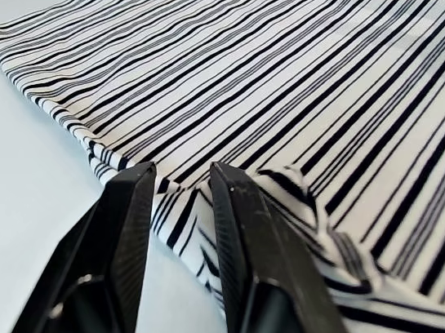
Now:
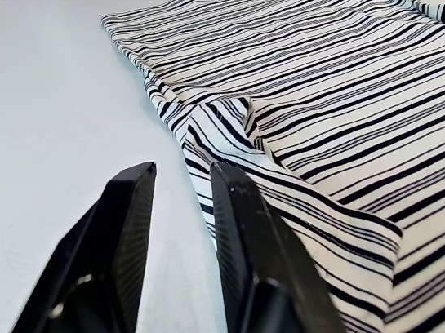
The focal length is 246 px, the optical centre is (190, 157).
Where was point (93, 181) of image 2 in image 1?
out of view
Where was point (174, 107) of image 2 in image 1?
hidden
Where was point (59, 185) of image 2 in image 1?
out of view
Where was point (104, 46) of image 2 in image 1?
out of view
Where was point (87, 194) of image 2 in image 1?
out of view
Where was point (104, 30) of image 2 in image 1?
out of view
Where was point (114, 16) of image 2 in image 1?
out of view
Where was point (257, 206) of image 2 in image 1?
on the gripper
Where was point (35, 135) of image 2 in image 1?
out of view
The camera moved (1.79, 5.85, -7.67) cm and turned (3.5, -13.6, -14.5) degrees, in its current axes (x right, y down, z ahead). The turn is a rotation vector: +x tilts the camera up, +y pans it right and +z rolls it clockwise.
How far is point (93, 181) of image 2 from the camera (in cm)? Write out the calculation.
In image 1: out of view, so can't triangulate
Estimated depth: about 16.1 cm
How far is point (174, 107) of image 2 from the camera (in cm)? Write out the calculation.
In image 1: hidden, so can't triangulate
Estimated depth: about 17.8 cm
